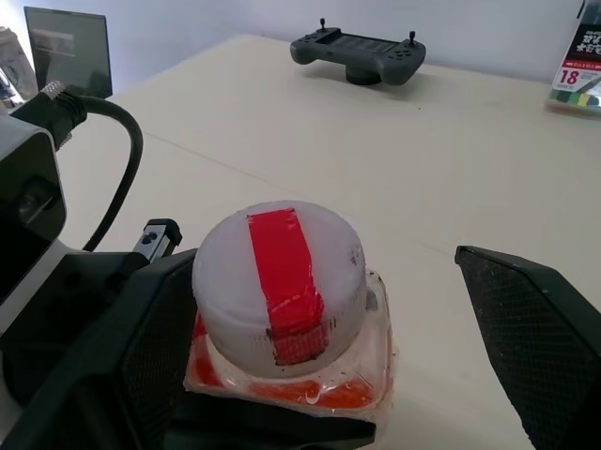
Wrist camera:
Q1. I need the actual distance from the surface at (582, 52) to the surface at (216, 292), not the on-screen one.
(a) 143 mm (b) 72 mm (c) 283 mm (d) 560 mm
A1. (d) 560 mm

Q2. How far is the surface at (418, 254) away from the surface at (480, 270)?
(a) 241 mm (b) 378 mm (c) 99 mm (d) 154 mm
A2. (a) 241 mm

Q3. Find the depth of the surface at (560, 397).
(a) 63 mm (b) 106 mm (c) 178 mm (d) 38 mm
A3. (a) 63 mm

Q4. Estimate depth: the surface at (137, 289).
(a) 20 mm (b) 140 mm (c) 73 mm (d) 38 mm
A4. (c) 73 mm

